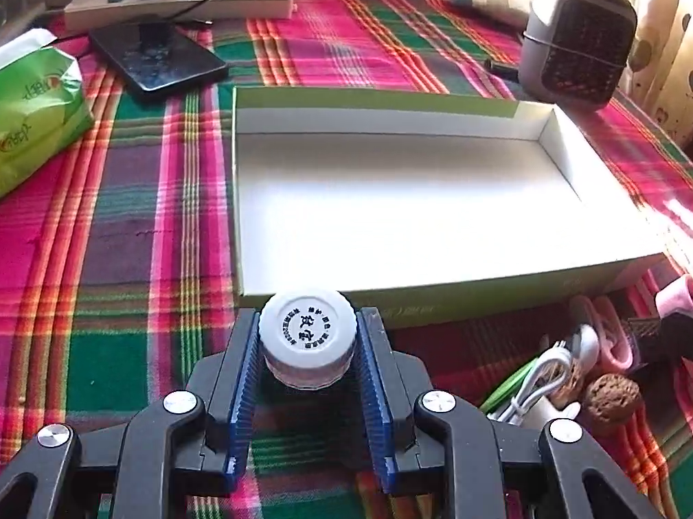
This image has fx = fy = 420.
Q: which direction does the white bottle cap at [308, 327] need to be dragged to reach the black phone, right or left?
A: left
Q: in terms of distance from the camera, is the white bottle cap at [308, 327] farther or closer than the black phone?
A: closer
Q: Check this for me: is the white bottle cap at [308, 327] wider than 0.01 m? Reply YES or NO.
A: YES
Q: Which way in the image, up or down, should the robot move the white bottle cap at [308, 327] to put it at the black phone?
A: up
